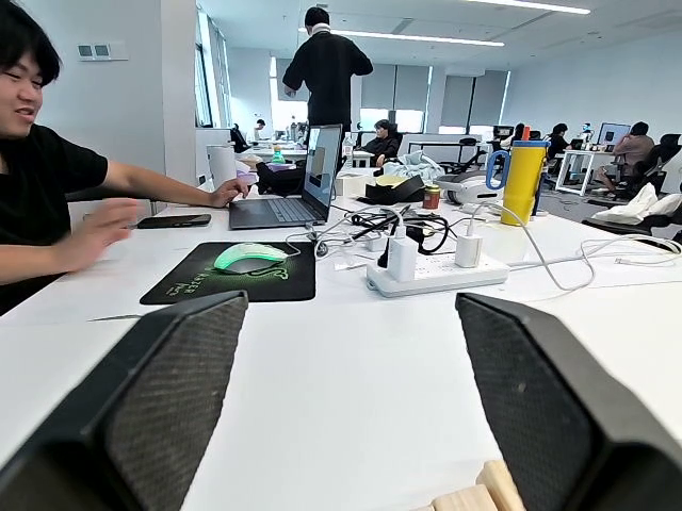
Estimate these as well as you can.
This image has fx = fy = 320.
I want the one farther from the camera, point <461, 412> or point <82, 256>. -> Seen from the camera, of point <461, 412> and point <82, 256> the further one is point <82, 256>.
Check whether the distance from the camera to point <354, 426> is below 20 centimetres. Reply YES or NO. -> NO
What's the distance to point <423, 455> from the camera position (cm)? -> From where the picture was taken, point <423, 455> is about 24.1 centimetres away.
